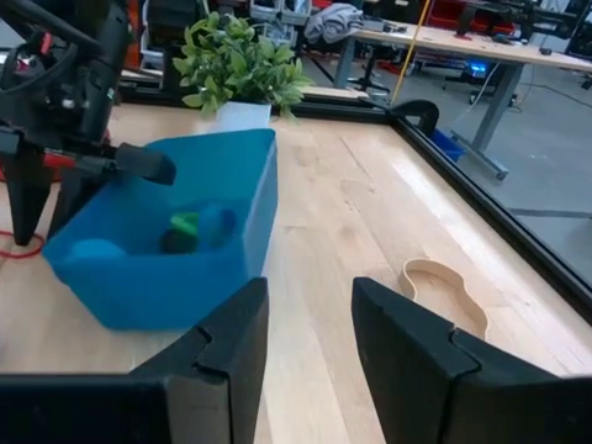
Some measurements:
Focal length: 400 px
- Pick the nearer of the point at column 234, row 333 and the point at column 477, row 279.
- the point at column 234, row 333
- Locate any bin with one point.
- column 164, row 289
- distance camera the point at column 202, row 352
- around 2.5 inches
